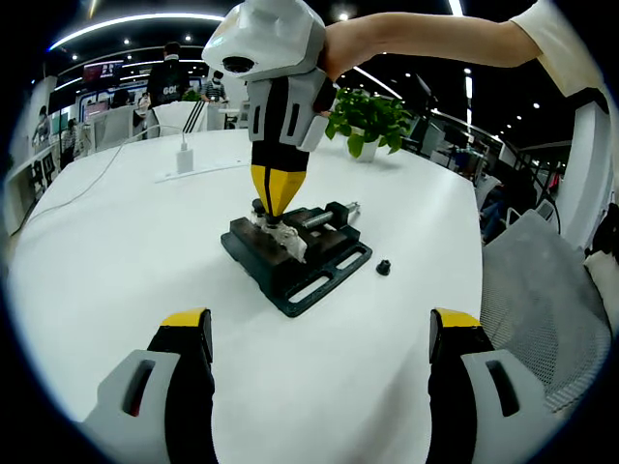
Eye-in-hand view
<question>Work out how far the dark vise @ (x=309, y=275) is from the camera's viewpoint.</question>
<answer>Roughly 20.7 centimetres.</answer>
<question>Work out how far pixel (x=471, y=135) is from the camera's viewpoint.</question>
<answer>Roughly 395.7 centimetres.</answer>
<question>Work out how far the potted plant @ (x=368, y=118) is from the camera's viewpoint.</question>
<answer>Roughly 66.2 centimetres.</answer>
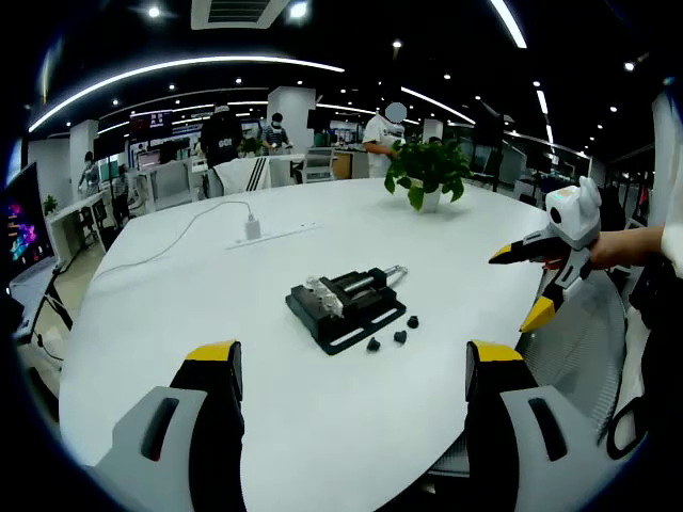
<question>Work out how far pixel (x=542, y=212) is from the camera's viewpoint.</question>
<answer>Roughly 121.3 centimetres.</answer>
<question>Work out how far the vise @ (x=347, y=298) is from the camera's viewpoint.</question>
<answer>Roughly 30.2 centimetres.</answer>
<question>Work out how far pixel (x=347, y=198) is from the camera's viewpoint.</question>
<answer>Roughly 95.1 centimetres.</answer>
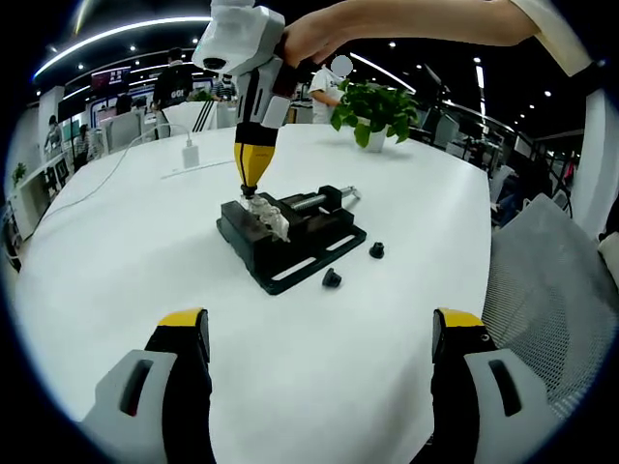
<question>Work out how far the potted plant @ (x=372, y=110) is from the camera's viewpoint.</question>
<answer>Roughly 64.3 centimetres.</answer>
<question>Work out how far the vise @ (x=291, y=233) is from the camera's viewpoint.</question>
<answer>Roughly 19.7 centimetres.</answer>
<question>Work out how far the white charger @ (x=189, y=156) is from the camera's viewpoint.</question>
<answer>Roughly 38.2 centimetres.</answer>
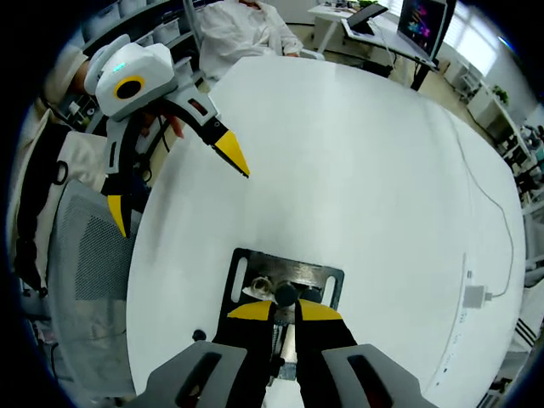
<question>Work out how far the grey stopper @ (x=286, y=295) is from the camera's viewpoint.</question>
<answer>Roughly 12.0 centimetres.</answer>
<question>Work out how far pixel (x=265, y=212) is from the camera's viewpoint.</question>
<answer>Roughly 22.8 centimetres.</answer>
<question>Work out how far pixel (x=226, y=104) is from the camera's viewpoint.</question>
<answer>Roughly 29.2 centimetres.</answer>
